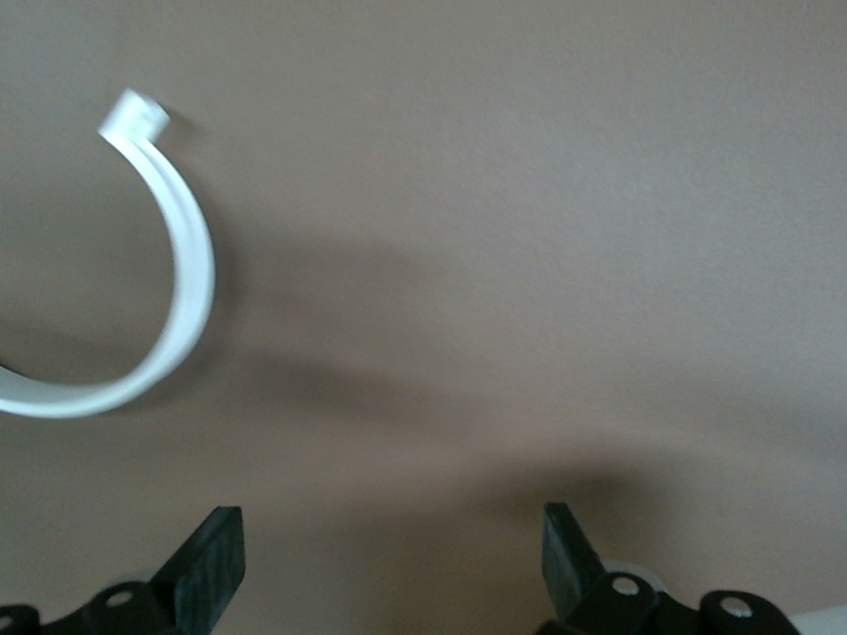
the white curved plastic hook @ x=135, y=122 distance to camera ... 24.0 cm
